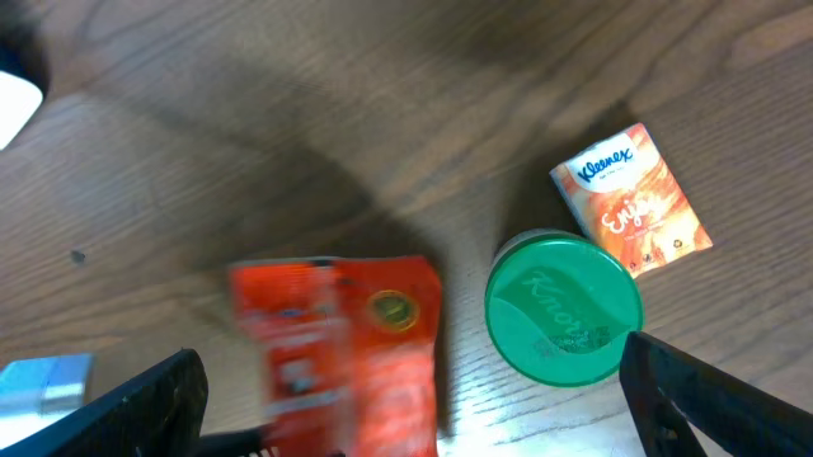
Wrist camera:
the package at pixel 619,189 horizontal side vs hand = right
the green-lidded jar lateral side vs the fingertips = right
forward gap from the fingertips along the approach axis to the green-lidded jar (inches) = 3.0
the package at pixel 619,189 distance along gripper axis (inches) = 5.2
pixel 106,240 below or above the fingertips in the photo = above
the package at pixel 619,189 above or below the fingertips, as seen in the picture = above
